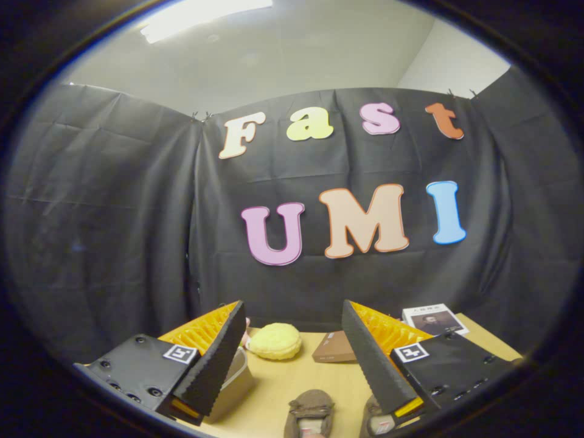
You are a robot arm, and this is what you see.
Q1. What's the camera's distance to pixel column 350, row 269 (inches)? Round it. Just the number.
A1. 31

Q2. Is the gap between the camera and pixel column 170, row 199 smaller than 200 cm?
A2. yes

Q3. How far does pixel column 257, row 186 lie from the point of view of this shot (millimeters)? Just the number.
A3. 997

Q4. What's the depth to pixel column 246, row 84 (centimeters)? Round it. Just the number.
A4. 125

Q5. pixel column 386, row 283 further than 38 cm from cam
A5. yes

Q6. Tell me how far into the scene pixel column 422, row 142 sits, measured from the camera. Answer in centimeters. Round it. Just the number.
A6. 75

